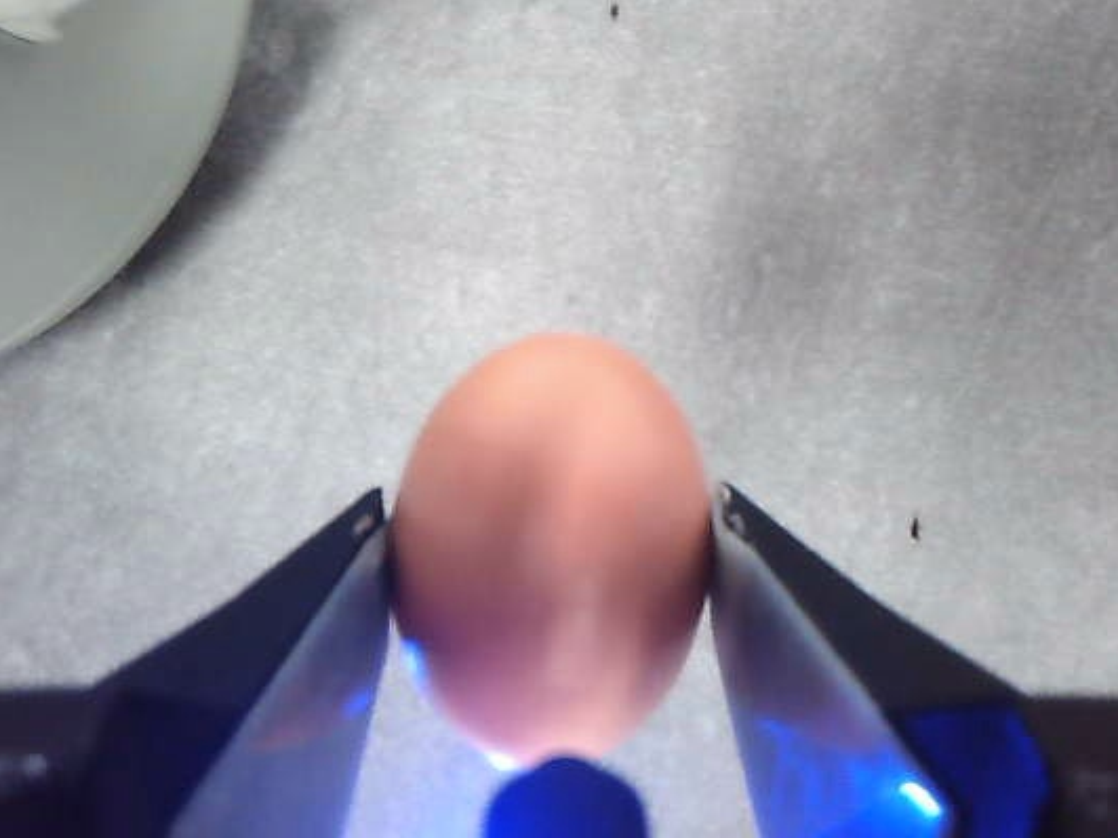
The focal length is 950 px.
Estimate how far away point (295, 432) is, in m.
0.28
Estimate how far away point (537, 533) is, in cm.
10.7
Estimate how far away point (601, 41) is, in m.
0.28
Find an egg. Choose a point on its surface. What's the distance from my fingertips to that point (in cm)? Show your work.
Where the fingertips would meet: pixel (550, 512), depth ≈ 13.4 cm
Egg: pixel (550, 537), depth ≈ 10.6 cm
Ahead = object depth - fingertip depth = 10.6 - 13.4 = -2.8 cm
Right of the fingertips ≈ 0.0 cm
Down from the fingertips ≈ -0.3 cm
Total distance = sqrt(ahead^2 + right^2 + down^2) = sqrt((-2.8)^2 + 0.0^2 + (-0.3)^2) = 2.8 cm
